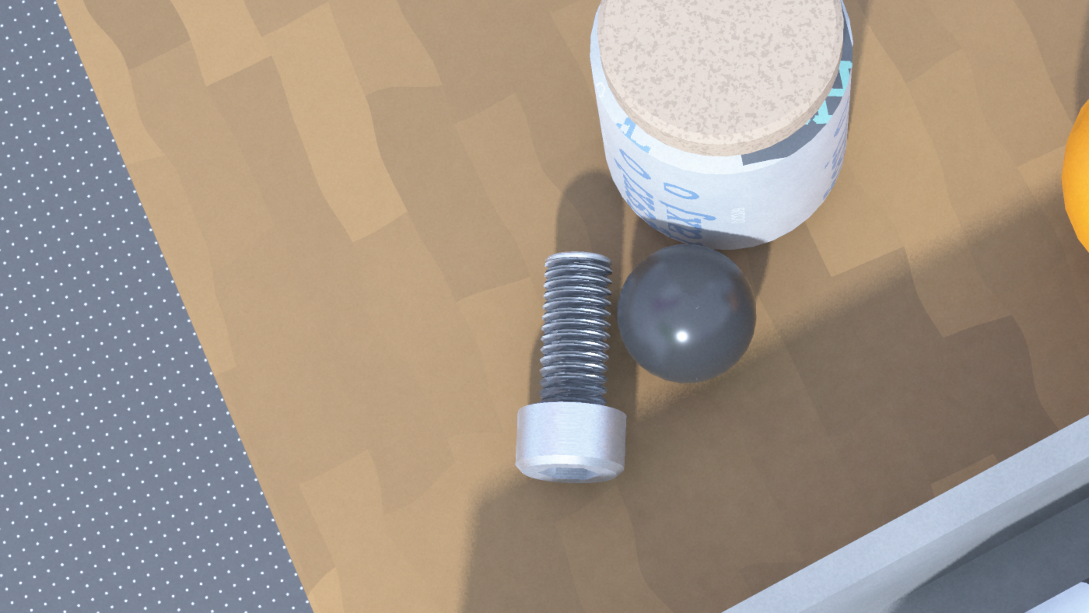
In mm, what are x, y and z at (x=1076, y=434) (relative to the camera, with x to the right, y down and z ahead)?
(141, 34, 902)

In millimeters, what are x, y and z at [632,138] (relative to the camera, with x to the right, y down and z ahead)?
(24, -45, 923)

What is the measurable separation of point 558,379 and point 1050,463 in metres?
0.15

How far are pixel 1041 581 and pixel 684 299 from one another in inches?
5.09

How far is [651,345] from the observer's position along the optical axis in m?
0.96

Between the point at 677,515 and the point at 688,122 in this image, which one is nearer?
the point at 688,122

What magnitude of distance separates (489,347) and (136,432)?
36.69 inches

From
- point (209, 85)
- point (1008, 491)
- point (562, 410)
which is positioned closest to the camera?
point (1008, 491)

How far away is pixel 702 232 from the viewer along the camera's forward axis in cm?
97.8

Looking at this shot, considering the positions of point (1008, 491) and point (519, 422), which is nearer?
point (1008, 491)

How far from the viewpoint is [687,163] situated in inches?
36.19

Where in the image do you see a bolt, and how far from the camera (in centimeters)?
[573, 380], 96.8 centimeters

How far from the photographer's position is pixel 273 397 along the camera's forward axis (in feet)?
3.27

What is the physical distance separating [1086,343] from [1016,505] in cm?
8.7

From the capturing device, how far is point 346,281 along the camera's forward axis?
1.00 meters

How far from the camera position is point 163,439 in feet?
6.23

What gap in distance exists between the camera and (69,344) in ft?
6.29

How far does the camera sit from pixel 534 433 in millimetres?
960
